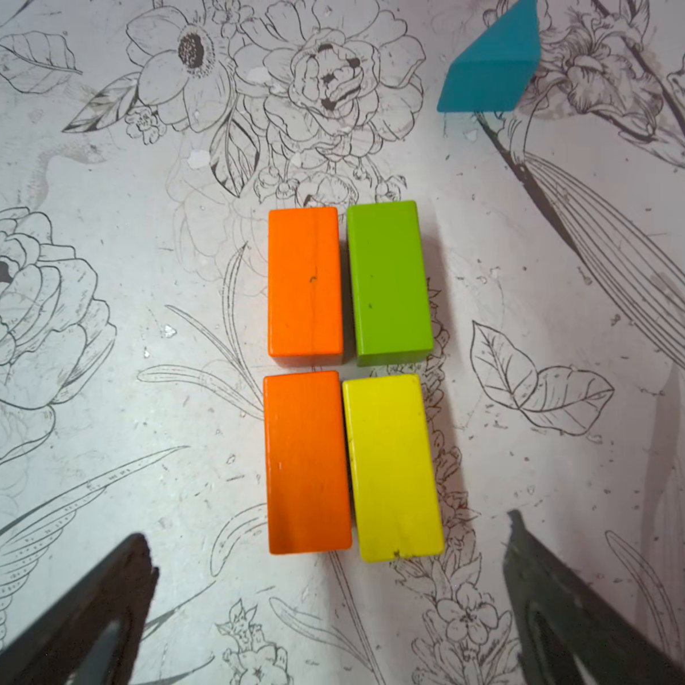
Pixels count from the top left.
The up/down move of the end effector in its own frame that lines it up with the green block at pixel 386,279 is 3.7 cm up.
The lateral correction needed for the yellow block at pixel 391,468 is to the right.
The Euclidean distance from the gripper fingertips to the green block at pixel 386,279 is 9.7 cm.
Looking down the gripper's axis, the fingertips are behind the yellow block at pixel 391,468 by 4.3 cm.
